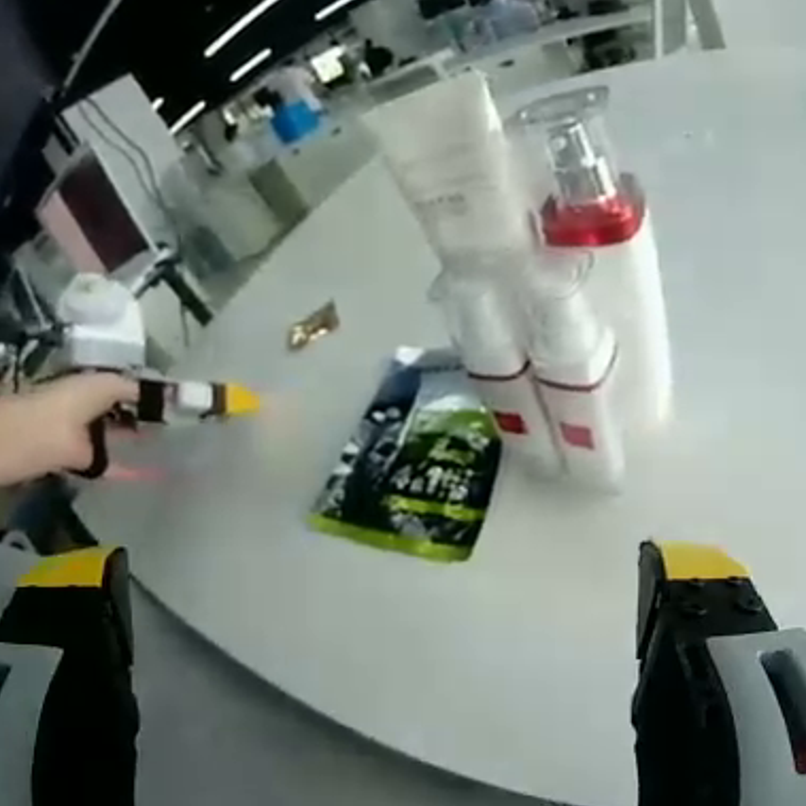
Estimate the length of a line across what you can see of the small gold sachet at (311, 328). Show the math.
Real size: about 7.0 cm
Opposite edges: (285, 345), (337, 312)
Size in pixels = sqrt((337 - 285)^2 + (345 - 312)^2) = 62 px
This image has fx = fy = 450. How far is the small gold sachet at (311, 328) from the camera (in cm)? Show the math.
Depth = focal length * real size / size in pixels = 450 * 7.0 / 62 = 50.8 cm
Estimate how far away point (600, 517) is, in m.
0.186
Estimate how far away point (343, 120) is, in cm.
264.3
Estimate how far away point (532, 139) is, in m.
0.137
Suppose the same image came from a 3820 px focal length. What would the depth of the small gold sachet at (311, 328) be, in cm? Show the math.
Depth = focal length * real size / size in pixels = 3820 * 7.0 / 62 = 431.3 cm
